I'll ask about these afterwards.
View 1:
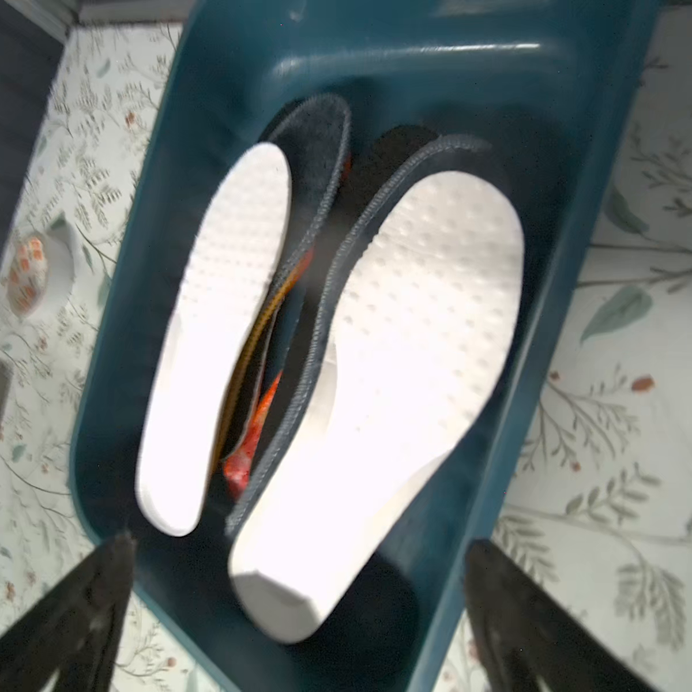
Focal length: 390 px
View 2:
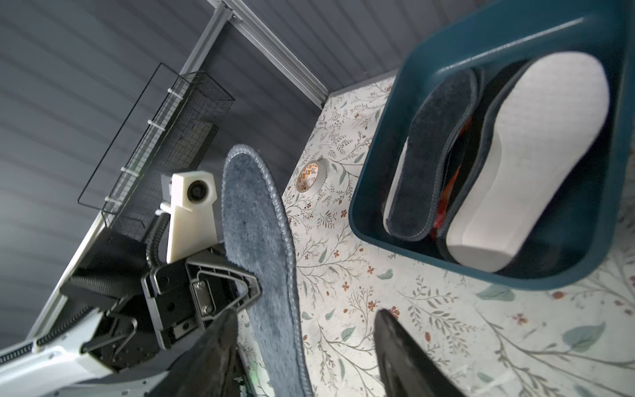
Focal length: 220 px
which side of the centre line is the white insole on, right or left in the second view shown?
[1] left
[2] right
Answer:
[2]
